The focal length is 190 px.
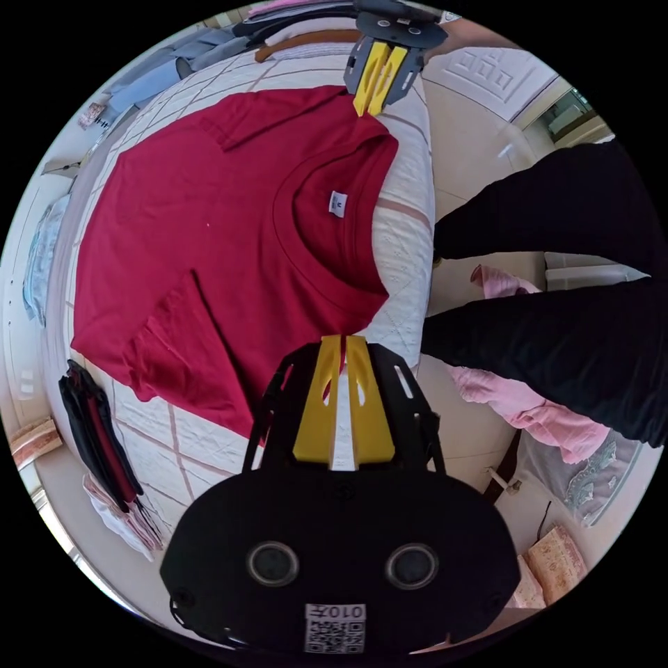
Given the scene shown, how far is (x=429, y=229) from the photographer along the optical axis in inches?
7.52

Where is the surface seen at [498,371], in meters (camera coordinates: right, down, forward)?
(0.284, 0.053, 0.268)

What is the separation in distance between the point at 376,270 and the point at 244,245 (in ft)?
0.443

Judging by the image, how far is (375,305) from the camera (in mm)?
179

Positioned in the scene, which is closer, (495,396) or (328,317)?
(328,317)

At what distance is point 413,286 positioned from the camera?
7.60 inches

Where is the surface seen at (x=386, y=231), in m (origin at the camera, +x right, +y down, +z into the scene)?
(0.053, -0.113, 0.179)

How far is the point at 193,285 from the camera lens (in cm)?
17.7

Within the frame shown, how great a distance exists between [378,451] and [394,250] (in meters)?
0.186

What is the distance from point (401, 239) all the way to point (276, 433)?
0.670ft

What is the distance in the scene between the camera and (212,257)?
0.173 meters

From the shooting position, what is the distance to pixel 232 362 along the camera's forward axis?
0.611ft

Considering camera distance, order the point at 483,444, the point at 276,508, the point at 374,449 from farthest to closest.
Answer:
the point at 483,444 → the point at 374,449 → the point at 276,508

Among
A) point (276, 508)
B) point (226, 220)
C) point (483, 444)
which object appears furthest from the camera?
point (483, 444)

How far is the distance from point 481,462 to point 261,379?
4.471 ft

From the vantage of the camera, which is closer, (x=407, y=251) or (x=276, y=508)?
(x=276, y=508)

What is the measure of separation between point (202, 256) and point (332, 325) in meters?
0.164

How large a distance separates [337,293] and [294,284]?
0.138 ft

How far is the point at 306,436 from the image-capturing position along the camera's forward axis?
0.068m

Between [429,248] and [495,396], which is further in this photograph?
[495,396]

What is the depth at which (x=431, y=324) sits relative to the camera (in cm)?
46.5

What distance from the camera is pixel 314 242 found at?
17.2cm

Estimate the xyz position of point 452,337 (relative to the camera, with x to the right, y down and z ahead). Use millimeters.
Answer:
(246, -7, 368)
